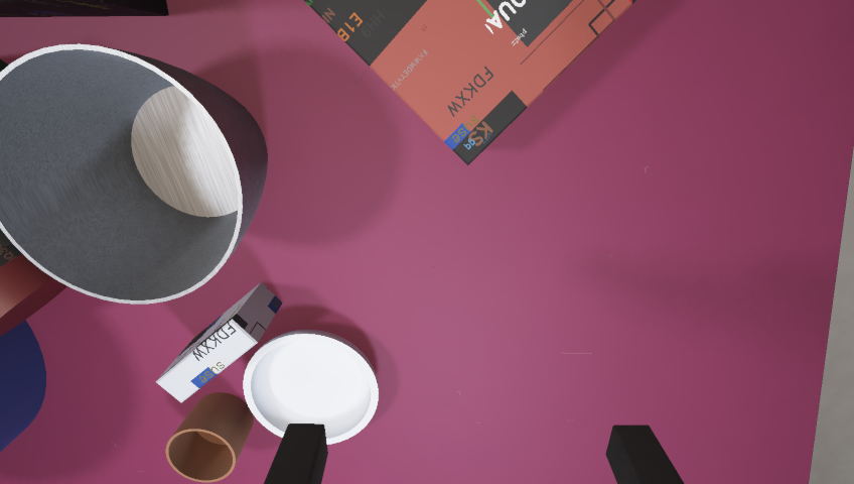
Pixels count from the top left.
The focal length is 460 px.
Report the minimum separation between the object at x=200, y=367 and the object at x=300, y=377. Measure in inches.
0.3

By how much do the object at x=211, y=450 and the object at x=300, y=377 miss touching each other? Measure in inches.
0.4

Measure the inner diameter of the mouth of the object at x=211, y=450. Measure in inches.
1.3

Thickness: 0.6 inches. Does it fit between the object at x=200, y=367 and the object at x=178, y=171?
yes

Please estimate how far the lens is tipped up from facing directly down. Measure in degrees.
20

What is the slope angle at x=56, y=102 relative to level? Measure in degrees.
80

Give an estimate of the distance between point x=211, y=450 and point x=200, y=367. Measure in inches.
3.3

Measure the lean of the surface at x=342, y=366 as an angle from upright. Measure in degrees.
90

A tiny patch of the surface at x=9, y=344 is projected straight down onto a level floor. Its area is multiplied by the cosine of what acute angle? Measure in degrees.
89

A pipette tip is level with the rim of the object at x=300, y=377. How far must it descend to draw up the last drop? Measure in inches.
0.4

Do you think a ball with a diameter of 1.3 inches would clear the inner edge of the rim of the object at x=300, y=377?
yes

